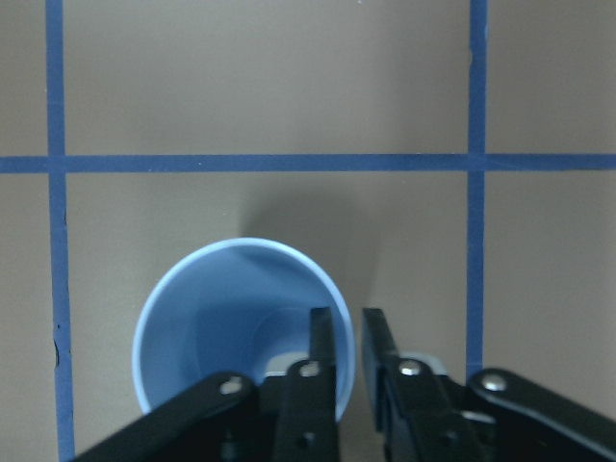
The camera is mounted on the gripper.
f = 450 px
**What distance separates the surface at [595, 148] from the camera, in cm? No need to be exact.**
Estimated at 26cm.

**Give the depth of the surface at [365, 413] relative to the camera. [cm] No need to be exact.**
About 26cm.

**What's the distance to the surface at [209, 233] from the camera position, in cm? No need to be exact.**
Its depth is about 26cm.

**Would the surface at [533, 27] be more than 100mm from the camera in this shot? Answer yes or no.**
Yes.

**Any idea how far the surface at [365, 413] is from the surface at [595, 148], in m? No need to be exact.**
Roughly 0.20m in a straight line.

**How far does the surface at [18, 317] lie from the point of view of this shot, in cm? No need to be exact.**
About 26cm.

